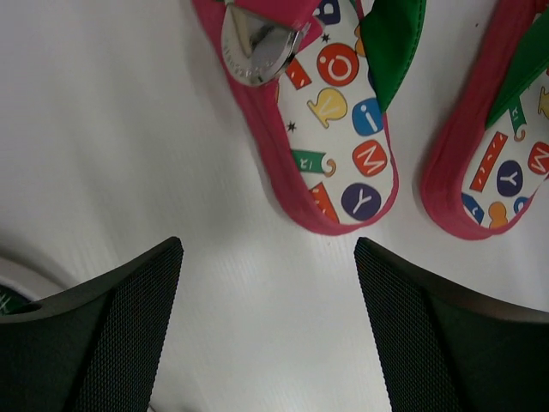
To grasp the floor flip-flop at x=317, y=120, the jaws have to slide right.
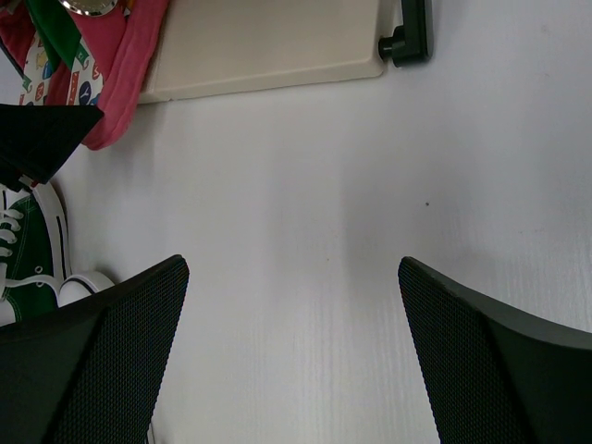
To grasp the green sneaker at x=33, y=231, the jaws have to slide left.
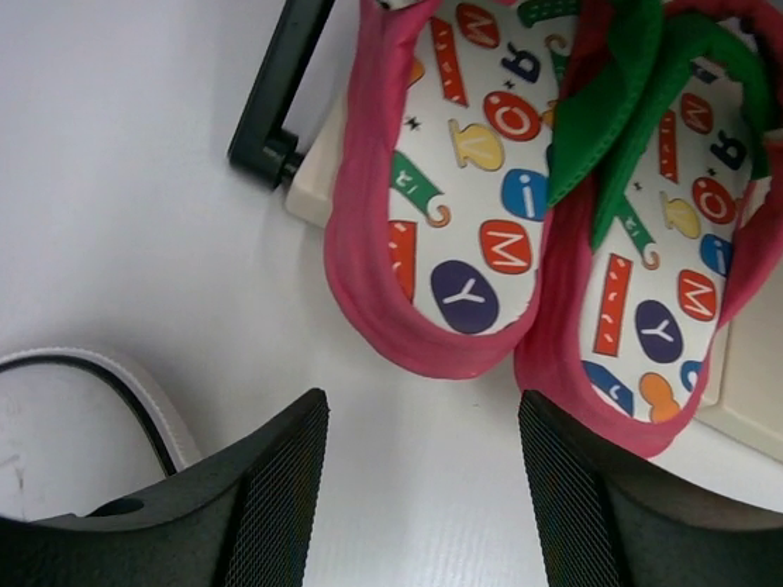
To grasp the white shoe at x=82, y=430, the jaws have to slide left.
